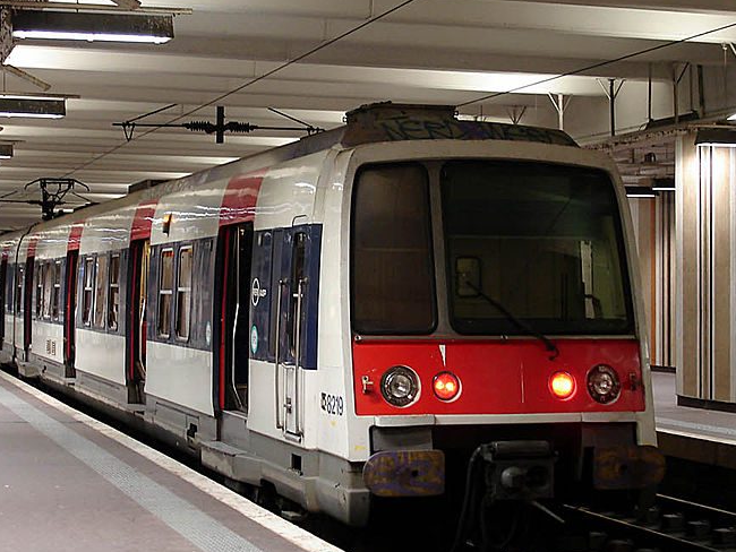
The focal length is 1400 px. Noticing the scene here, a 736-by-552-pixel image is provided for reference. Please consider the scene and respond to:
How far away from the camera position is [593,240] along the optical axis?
9.79 m

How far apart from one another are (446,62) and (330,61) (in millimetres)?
1644

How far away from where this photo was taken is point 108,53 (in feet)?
64.0

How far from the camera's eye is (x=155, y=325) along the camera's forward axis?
47.6ft

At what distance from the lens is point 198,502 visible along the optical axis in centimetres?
1007

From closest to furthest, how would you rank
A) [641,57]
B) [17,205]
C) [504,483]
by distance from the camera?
[504,483]
[641,57]
[17,205]

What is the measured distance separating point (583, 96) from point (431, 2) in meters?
7.64

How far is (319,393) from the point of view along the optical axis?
9.22m

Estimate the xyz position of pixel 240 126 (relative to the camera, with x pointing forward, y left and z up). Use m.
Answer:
(21.10, 1.92, 2.26)

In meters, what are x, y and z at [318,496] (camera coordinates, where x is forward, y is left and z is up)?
(9.23, 0.32, -1.44)

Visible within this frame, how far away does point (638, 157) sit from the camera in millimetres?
22863

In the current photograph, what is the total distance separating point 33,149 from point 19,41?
1412 centimetres

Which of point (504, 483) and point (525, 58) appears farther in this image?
point (525, 58)

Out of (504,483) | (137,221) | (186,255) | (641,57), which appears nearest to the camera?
(504,483)

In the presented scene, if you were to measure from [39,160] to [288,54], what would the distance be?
1479 centimetres

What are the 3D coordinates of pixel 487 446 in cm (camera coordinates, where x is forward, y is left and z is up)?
(891, -75, -107)

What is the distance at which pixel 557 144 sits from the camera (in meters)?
10.2

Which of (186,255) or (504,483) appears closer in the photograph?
(504,483)

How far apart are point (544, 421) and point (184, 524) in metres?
2.44

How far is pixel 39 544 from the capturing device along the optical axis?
8.51 m

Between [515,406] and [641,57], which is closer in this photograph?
[515,406]

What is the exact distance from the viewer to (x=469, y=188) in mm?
9484

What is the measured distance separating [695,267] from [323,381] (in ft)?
40.9
